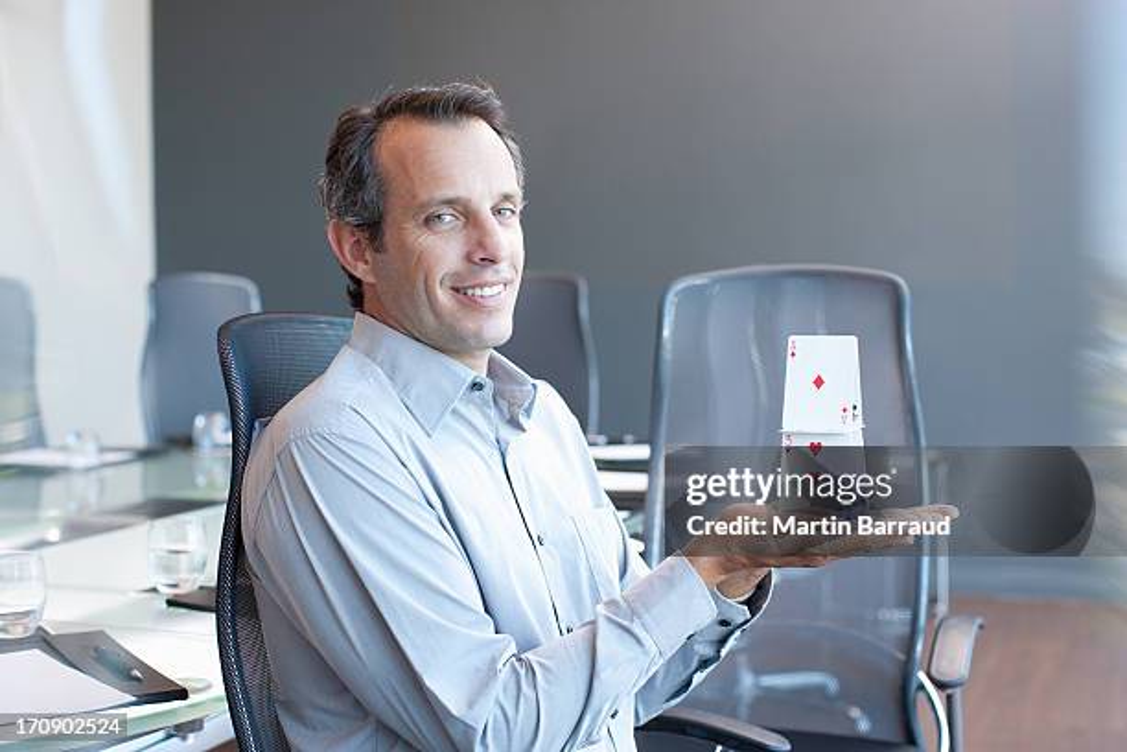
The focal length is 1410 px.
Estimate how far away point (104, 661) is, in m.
1.608
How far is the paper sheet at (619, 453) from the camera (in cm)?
362.1
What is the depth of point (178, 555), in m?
2.025
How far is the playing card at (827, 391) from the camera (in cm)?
147.9
